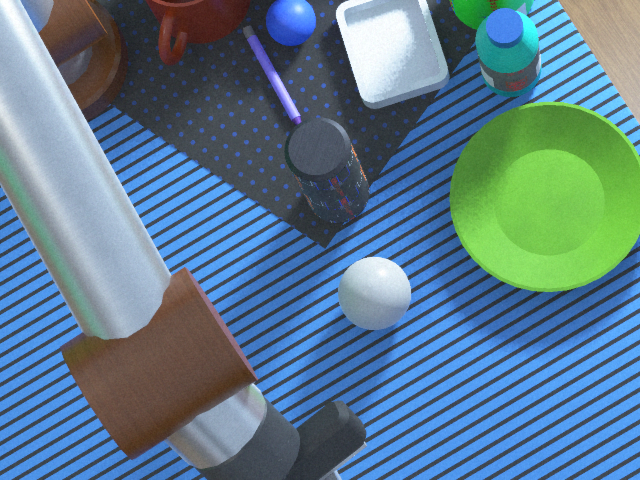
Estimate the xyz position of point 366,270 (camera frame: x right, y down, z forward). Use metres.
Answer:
(0.038, 0.025, 1.704)

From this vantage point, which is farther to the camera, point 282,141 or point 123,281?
point 282,141

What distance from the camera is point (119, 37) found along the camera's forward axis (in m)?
1.814

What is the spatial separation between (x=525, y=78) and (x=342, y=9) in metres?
0.174

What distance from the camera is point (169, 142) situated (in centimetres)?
181.6

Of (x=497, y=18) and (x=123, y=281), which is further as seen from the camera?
(x=497, y=18)

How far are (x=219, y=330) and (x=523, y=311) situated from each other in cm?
46.5

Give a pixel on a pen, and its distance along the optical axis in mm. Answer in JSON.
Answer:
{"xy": [272, 74], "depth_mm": 1809}

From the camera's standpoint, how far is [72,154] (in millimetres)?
1335

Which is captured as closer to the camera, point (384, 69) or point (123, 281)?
point (123, 281)

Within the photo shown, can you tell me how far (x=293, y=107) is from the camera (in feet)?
5.906

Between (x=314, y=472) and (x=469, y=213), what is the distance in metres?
0.390

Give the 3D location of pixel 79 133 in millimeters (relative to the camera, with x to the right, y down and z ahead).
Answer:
(-154, -68, 1344)

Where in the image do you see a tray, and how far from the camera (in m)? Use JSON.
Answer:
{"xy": [392, 49], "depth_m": 1.806}

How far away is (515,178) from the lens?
1.761 metres

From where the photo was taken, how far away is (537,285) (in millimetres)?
1717

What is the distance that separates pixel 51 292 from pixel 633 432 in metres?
0.505

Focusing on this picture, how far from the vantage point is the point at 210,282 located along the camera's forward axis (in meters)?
1.780

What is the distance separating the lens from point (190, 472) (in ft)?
5.713
